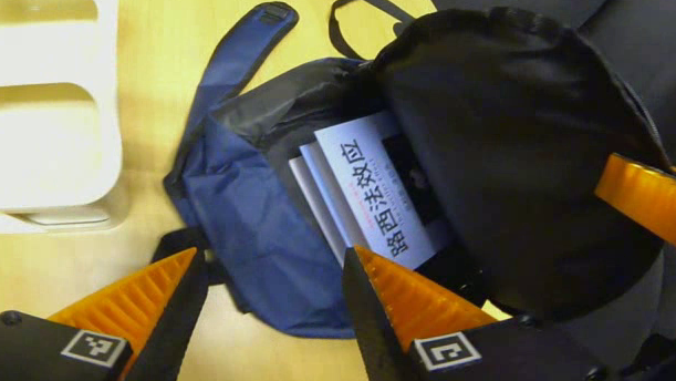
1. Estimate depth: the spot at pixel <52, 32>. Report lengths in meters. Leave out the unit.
0.133
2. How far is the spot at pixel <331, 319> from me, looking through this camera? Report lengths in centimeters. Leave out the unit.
32.1
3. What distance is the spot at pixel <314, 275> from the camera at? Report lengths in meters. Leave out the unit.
0.325
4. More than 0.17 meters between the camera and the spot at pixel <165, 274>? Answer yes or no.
no
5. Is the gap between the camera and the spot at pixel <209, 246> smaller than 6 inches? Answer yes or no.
no
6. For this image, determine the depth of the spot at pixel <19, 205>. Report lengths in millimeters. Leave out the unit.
128
